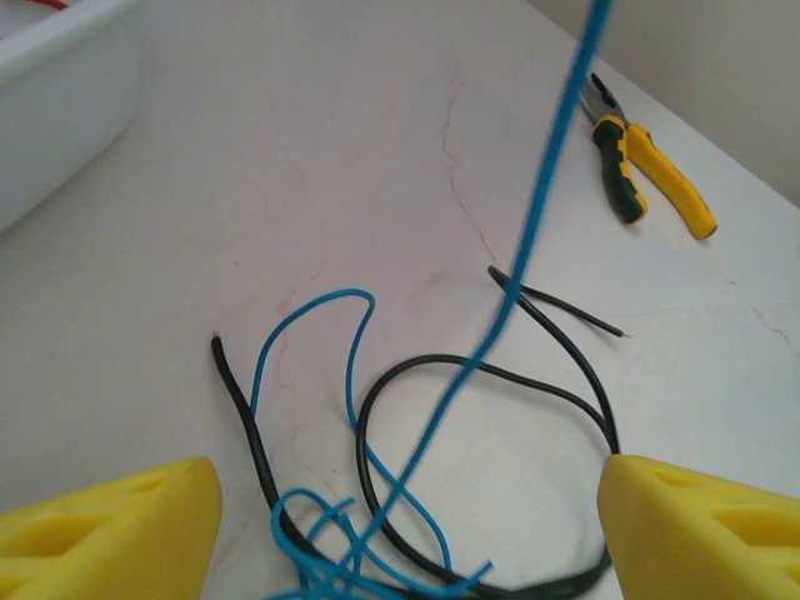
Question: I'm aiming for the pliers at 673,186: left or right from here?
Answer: Right.

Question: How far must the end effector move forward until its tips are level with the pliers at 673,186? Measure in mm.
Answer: About 254 mm.

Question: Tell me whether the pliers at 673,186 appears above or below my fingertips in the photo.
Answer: Above.

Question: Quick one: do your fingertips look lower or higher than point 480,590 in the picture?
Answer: Higher.

